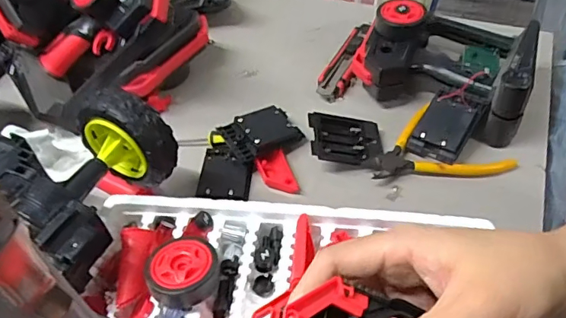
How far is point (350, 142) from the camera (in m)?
0.502
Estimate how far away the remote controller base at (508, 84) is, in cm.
52.5
